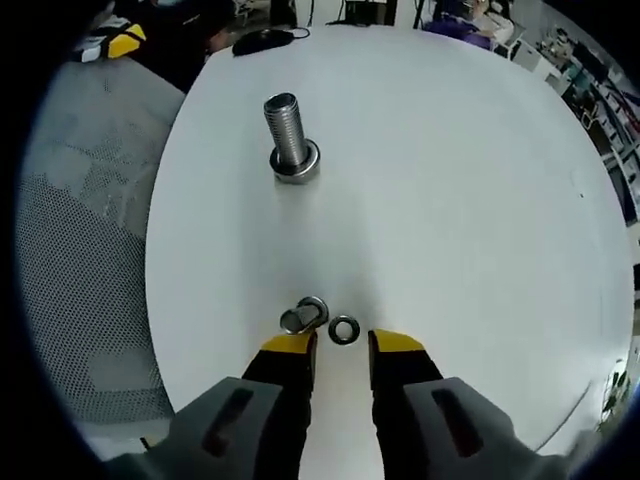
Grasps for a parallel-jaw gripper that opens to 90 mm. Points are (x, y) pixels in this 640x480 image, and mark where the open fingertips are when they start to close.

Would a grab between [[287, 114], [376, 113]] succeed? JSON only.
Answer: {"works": false, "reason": "slips"}

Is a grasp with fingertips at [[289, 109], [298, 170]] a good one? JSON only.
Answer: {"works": true}

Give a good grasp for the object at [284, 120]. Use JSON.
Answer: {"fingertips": [[247, 165], [327, 115]]}

